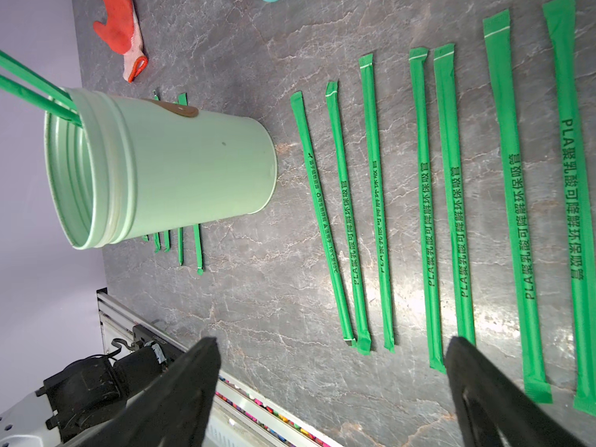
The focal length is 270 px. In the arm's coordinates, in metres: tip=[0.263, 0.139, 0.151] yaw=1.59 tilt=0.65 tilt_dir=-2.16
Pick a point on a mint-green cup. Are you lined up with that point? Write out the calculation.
Mint-green cup: at (150, 171)
Where the gripper would land, going straight down: (423, 254)
Error right in the image: about -0.159 m
Error up in the image: about 0.061 m
Image right, in the arm's axes = (cos(yaw), sin(yaw)) = (cos(1.59), sin(1.59)) = (-0.019, 1.000)
Image up, in the arm's axes = (-sin(yaw), cos(yaw)) = (-1.000, -0.019)
Move = error right * image right + error up * image up = -0.159 * (-0.019, 1.000) + 0.061 * (-1.000, -0.019) = (-0.058, -0.160) m
Goal = tip + move = (0.263, 0.139) + (-0.058, -0.160) = (0.205, -0.021) m
Length of the move = sqrt((-0.058)^2 + (-0.160)^2) = 0.170 m
Lined up (within 0.02 m)? 0.170 >= 0.02, so no
